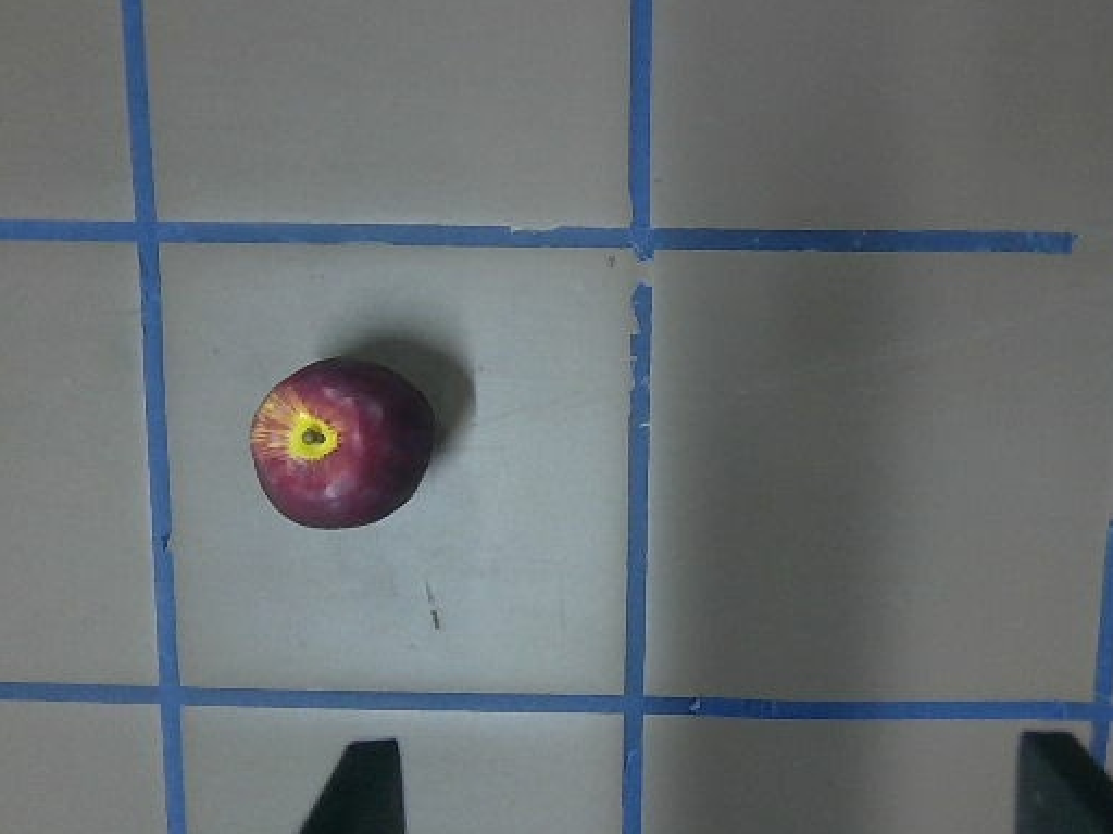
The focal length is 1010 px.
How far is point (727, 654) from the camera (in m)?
0.515
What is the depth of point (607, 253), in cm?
48.6
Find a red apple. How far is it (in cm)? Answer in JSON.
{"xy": [342, 433], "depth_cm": 42.5}
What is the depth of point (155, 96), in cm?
47.8
